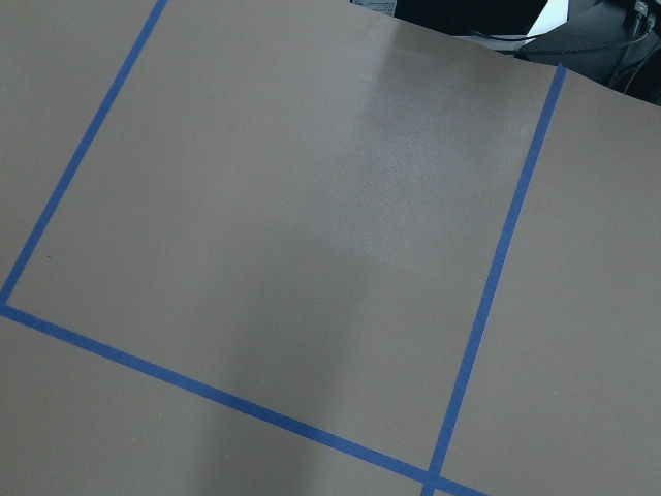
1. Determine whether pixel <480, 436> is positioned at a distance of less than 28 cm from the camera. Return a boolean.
False
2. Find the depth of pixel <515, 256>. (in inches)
Approx. 17.2 in
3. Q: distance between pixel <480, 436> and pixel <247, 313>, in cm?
Approx. 22.7 cm
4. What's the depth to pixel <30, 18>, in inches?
Approx. 19.0 in
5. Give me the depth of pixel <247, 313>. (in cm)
Approx. 42.3 cm
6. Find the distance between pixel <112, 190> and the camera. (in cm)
Approx. 44.5 cm
